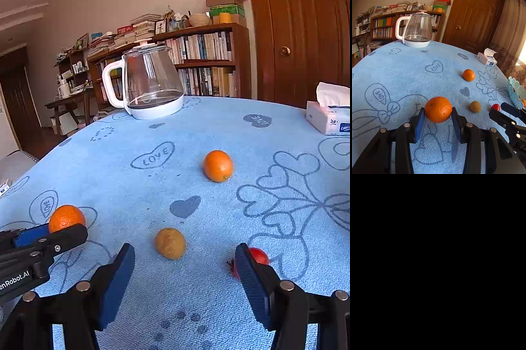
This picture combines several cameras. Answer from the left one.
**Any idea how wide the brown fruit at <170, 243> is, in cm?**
approx. 2.9 cm

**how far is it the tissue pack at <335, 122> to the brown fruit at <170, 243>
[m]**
approx. 0.384 m

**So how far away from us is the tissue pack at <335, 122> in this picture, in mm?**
approx. 285 mm

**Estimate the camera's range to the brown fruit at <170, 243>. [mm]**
approx. 162 mm

